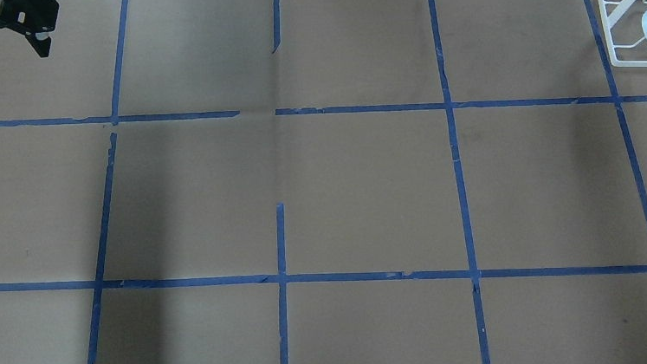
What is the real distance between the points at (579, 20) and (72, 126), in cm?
77.7
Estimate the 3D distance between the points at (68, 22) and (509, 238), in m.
0.73
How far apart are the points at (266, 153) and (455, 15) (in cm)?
36.9
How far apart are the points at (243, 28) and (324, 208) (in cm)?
31.2
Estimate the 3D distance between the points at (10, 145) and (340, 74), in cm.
49.7
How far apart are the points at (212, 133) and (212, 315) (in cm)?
25.0
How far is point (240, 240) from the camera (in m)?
0.81
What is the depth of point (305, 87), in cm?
90.0
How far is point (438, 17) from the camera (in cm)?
93.6
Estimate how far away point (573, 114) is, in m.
0.86
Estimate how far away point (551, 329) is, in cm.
74.4
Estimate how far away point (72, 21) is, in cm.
97.1
